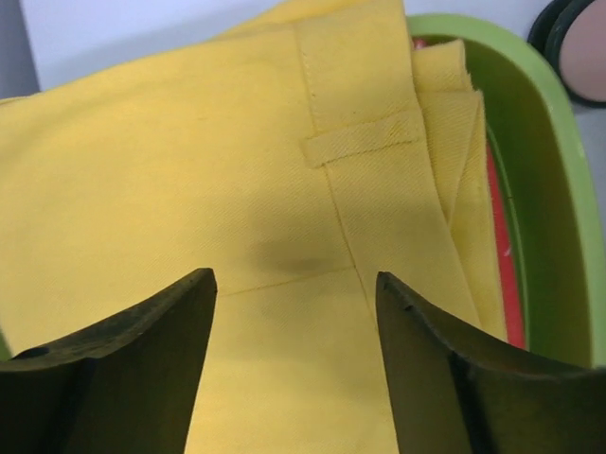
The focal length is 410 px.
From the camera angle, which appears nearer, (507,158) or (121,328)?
(121,328)

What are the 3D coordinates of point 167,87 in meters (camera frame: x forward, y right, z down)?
(0.164, -0.054, -0.056)

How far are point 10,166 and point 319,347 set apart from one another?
17.4 centimetres

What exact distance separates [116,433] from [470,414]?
62mm

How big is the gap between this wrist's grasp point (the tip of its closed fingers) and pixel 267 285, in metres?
0.047

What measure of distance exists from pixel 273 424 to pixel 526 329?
147 mm

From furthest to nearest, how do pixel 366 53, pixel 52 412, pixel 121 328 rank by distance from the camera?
pixel 366 53, pixel 121 328, pixel 52 412

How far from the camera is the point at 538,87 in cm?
16.0

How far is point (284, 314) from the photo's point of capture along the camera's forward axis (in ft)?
0.641

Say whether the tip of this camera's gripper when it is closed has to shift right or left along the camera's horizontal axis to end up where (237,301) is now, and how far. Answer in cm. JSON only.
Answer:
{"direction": "left", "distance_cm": 2.9}

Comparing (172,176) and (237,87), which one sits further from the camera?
(172,176)

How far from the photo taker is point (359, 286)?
18.2 centimetres

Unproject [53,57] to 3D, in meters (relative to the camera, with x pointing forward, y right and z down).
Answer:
(0.307, -0.186, -0.127)

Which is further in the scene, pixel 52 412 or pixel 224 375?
pixel 224 375

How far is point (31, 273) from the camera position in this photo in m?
0.221

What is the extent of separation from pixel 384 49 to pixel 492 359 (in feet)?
0.368

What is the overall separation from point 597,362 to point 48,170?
267 mm

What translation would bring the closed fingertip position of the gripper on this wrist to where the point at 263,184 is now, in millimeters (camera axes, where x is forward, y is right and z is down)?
(27, -14, -37)

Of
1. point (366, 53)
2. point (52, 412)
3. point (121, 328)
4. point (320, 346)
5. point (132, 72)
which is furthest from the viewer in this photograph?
point (320, 346)

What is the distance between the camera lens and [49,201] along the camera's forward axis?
20.5cm

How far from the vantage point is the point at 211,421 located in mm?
223

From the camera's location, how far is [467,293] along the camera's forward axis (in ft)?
0.559

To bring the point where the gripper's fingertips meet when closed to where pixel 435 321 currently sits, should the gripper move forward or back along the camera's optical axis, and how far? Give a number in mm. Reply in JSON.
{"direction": "back", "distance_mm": 55}

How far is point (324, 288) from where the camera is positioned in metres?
0.186

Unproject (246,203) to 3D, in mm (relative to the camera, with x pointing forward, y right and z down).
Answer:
(181, -25, -10)

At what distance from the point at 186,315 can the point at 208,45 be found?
0.105 m

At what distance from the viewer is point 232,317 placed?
204 millimetres
